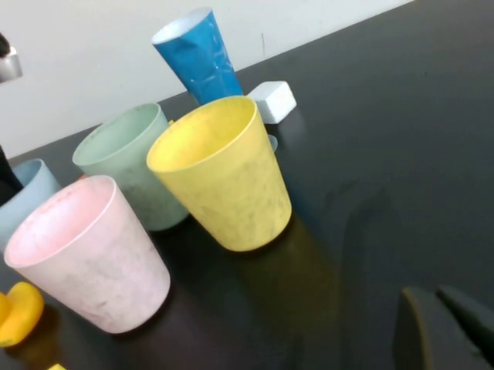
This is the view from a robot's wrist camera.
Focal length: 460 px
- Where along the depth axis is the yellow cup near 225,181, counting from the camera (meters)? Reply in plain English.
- The distance between the lens and the yellow cup near 225,181 is 0.269 m.
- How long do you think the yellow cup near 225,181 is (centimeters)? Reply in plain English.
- The overall length of the yellow cup near 225,181 works out to 10.7 cm.
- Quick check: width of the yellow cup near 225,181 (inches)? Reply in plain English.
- In reality, the yellow cup near 225,181 is 2.7 in wide.
